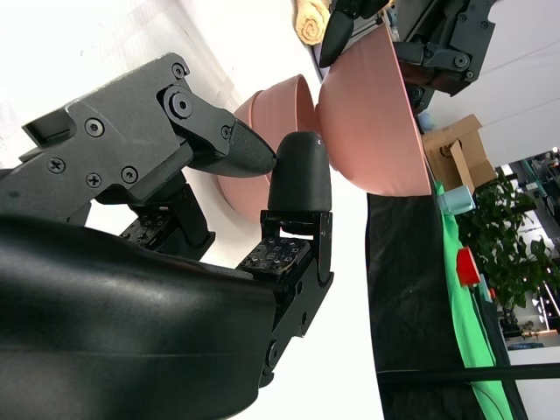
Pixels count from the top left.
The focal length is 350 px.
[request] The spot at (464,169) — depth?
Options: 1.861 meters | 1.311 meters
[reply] 1.861 meters
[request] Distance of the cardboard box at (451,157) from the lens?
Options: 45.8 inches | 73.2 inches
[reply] 73.2 inches
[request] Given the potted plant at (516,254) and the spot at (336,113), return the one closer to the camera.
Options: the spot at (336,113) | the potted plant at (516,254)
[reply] the spot at (336,113)
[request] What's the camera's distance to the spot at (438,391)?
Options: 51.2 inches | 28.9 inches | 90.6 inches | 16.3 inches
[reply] 28.9 inches
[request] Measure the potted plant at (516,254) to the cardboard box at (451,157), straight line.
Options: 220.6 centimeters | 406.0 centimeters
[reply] 220.6 centimeters
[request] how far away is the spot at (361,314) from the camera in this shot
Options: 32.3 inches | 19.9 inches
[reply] 19.9 inches
